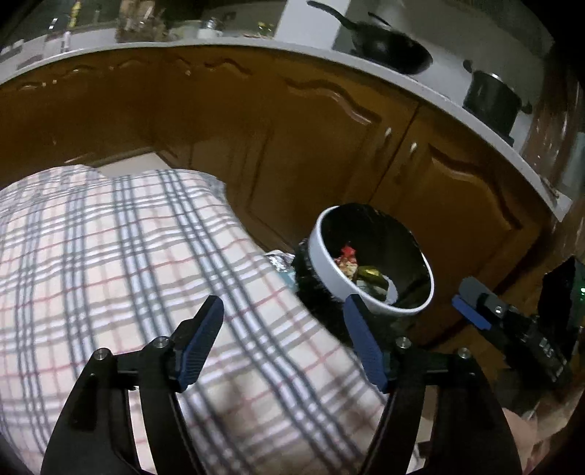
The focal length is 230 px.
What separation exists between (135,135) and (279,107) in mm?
1095

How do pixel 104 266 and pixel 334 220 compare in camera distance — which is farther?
pixel 334 220

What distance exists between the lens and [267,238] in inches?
35.81

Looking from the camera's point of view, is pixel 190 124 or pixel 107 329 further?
pixel 190 124

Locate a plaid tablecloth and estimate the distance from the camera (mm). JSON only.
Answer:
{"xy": [128, 274], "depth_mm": 192}

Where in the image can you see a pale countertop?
(457, 106)

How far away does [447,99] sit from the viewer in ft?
1.042

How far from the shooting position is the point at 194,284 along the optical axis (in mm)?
211

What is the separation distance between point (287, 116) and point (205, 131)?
0.456m

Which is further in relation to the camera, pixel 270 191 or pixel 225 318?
pixel 270 191

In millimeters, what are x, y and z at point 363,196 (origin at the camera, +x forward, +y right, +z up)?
(585, 225, 121)

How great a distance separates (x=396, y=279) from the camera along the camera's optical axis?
36.6 centimetres

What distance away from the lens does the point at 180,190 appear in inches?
12.13

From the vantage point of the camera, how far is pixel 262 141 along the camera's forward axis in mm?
723

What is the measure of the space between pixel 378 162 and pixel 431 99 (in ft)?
0.729

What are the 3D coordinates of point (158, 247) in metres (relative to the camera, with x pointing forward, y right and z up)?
(0.227, -0.138, -0.008)

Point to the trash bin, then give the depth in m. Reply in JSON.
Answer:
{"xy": [329, 263], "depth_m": 0.251}

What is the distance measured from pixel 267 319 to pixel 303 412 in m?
0.094

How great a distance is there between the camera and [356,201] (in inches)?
23.81

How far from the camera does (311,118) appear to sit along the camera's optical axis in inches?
22.74
